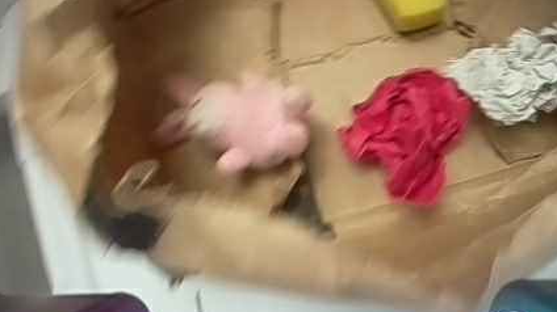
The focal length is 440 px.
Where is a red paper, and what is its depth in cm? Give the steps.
Pixel: (405, 129)
Edges: (382, 166), (457, 89)
Size in pixels = √((457 − 382)² + (166 − 89)²) = 107 px
Physical size ≈ 5.3 cm
Distance from the camera = focal length × physical size / size in pixels = 440 × 5.3 / 107 = 21.8 cm
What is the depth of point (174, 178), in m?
0.248
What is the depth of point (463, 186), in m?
0.236
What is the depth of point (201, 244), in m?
0.130
